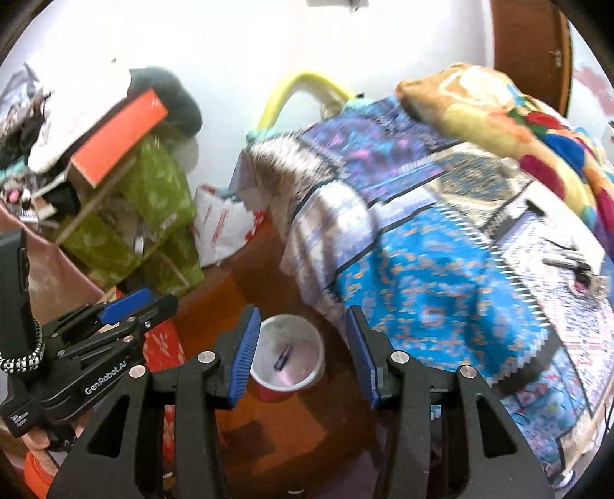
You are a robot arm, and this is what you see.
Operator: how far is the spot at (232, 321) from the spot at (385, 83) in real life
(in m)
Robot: 1.531
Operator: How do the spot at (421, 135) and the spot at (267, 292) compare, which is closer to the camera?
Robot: spot at (421, 135)
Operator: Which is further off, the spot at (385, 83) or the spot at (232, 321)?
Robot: spot at (385, 83)
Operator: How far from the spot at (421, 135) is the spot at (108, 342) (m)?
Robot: 0.526
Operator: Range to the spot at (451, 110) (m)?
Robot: 0.418
